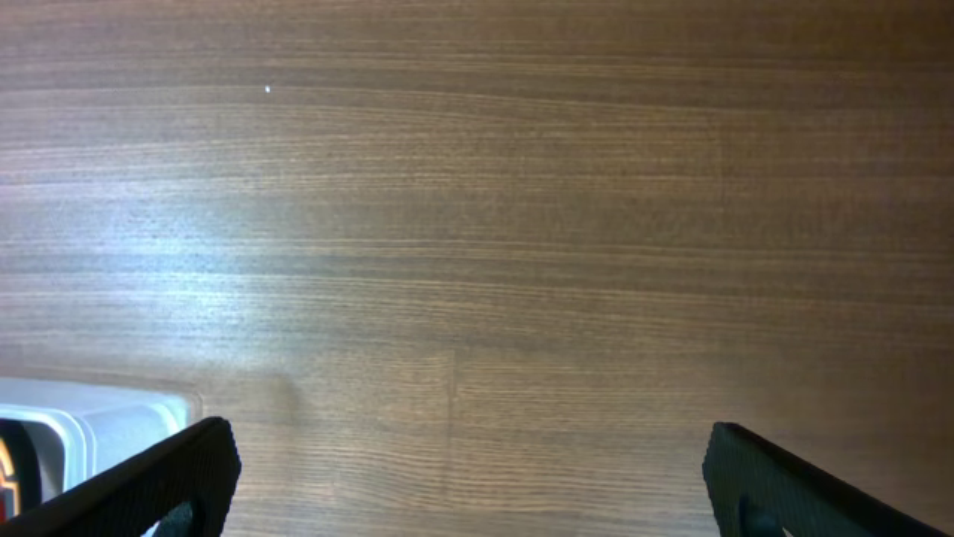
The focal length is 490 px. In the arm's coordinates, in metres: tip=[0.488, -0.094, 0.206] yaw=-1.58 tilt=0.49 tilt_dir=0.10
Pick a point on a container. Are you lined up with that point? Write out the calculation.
Container: at (90, 410)
Where the gripper would land: (493, 342)
Error right in the picture ≈ -0.278 m
Error up in the picture ≈ -0.053 m
Picture right, in the arm's axes = (cos(yaw), sin(yaw)) = (cos(-1.58), sin(-1.58)) = (-0.009, -1.000)
Picture up, in the arm's axes = (-sin(yaw), cos(yaw)) = (1.000, -0.009)
Move = error right × picture right + error up × picture up = -0.278 × (-0.009, -1.000) + (-0.053) × (1.000, -0.009) = (-0.050, 0.278) m
Goal = tip + move = (0.488, -0.094) + (-0.050, 0.278) = (0.438, 0.184) m
Length of the move = √((-0.050)² + 0.278²) = 0.282 m
Lined up (within 0.02 m)? 0.282 ≥ 0.02, so no
